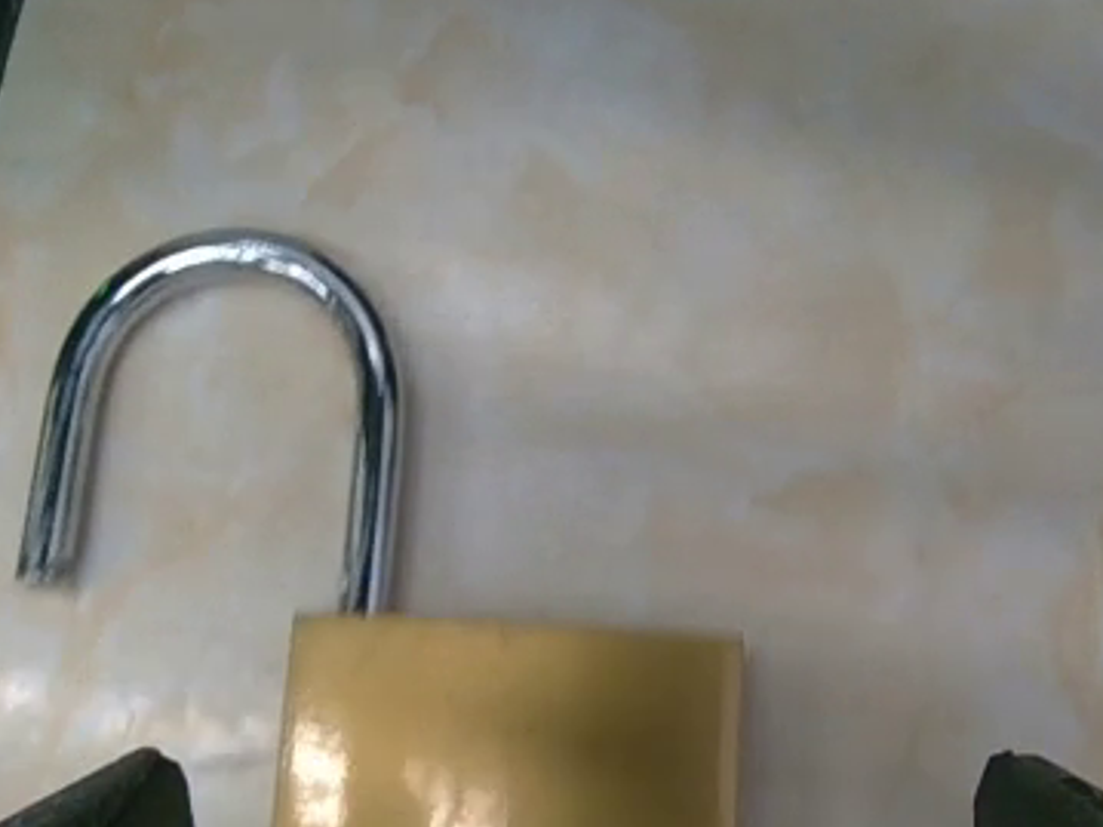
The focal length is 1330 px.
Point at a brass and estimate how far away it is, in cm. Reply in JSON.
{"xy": [505, 779], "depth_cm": 18.6}
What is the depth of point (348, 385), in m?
0.212
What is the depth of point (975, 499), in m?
0.214
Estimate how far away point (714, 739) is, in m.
0.190
